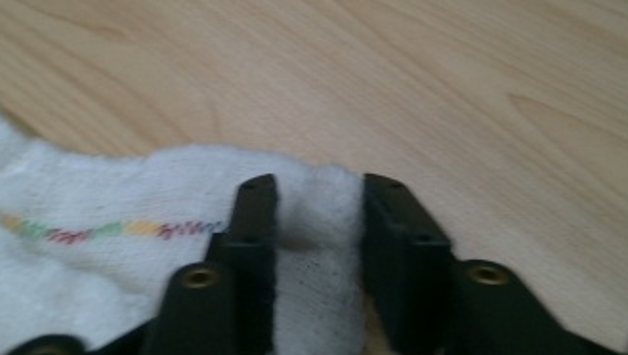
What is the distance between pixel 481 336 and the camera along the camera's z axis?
0.191 ft

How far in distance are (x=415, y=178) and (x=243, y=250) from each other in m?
0.07

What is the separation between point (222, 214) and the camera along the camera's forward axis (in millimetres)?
94

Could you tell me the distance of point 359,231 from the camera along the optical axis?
0.297 ft

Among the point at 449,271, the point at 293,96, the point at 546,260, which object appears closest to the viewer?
the point at 449,271

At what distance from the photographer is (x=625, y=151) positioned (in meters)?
0.12

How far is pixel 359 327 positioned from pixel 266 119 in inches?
2.73

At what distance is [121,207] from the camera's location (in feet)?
0.31

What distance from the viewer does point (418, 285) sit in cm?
7.1

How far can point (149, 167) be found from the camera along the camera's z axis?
0.10 metres

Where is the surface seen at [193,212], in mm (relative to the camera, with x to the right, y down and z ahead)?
(-28, 8, 94)

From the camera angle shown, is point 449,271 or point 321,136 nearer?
point 449,271

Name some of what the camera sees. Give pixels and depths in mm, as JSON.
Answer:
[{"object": "cloth", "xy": [73, 199], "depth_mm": 95}]

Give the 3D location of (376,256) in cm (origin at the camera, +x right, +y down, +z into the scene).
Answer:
(1.2, 1.6, 8.2)

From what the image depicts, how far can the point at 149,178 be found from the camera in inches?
3.84

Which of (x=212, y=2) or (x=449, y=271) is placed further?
(x=212, y=2)

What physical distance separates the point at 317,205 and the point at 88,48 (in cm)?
10.7
